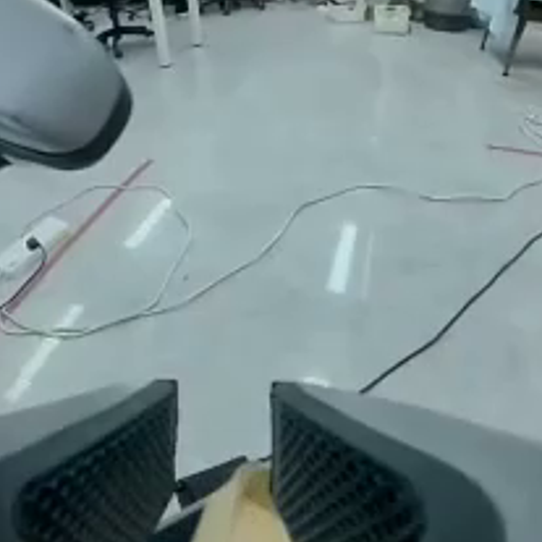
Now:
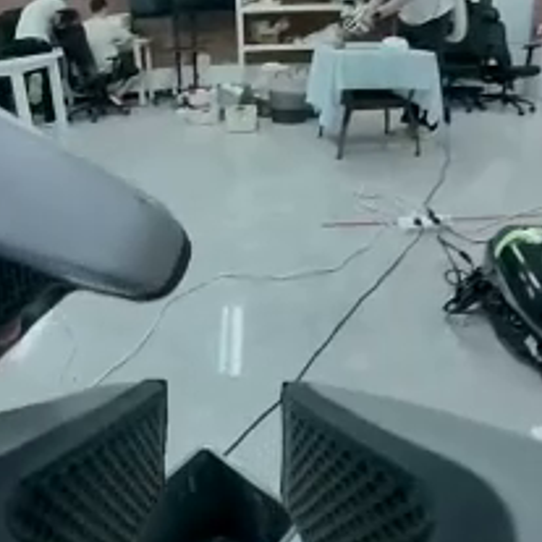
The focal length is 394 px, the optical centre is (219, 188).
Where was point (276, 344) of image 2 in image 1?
[424, 277]
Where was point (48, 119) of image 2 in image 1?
[180, 9]
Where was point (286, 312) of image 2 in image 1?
[439, 241]
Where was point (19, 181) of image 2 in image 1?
moved
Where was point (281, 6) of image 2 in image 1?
out of view
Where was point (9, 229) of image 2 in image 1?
moved
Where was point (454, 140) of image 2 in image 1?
out of view
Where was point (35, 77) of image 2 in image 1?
out of view
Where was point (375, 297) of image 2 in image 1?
out of view
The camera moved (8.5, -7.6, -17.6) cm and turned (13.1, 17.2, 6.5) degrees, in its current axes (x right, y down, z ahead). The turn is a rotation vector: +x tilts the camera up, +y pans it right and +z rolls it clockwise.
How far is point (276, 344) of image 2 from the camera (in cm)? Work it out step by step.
Same point in image 1: (424, 277)
Lens distortion: too large to triangulate
Depth by eye ≈ 106.8 cm
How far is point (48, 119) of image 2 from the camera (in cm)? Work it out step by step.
Same point in image 1: (180, 9)
Lens distortion: too large to triangulate
Depth by eye ≈ 411.0 cm
